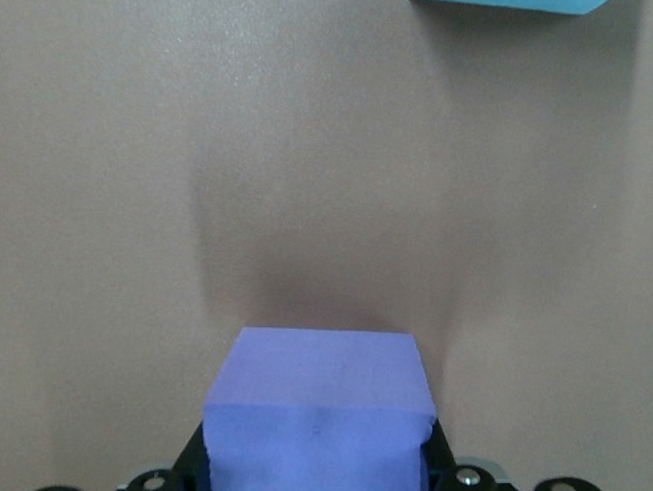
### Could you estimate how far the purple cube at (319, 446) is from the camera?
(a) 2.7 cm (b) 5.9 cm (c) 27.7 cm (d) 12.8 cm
(d)

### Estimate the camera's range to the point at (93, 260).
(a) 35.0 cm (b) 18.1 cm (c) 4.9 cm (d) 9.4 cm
(b)

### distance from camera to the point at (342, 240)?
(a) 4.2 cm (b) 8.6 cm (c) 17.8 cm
(c)

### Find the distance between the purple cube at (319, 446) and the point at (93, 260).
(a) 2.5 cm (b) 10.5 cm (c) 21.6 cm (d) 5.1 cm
(b)

